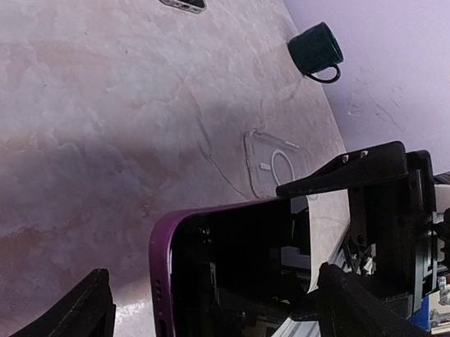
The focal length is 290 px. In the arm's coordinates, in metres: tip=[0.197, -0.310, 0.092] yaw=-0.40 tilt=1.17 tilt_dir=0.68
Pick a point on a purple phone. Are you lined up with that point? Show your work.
Purple phone: pixel (231, 265)
Spot straight below the gripper: (214, 284)
Gap right in the image ≈ 0.007 m
Gap up in the image ≈ 0.007 m
Image right, in the arm's axes = (cos(yaw), sin(yaw)) = (cos(-0.40), sin(-0.40)) = (0.921, -0.389)
Image up, in the arm's axes = (-sin(yaw), cos(yaw)) = (0.389, 0.921)
Move = gap right × image right + gap up × image up = 0.007 × (0.921, -0.389) + 0.007 × (0.389, 0.921) = (0.009, 0.004) m
Goal = tip + move = (0.197, -0.310) + (0.009, 0.004) = (0.206, -0.306) m
Length of the move = √(0.009² + 0.004²) = 0.010 m
Lined up (within 0.02 m)? 0.010 < 0.02, so yes
